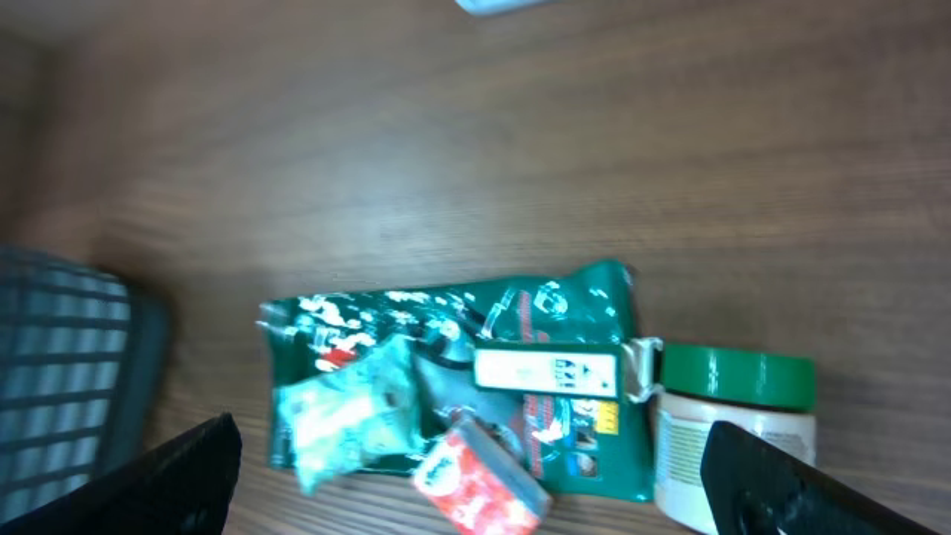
Relative to the end effector, the jar falls on the right.
The forward offset of the jar from the gripper's fingertips along the approach axis is 9.6 cm.
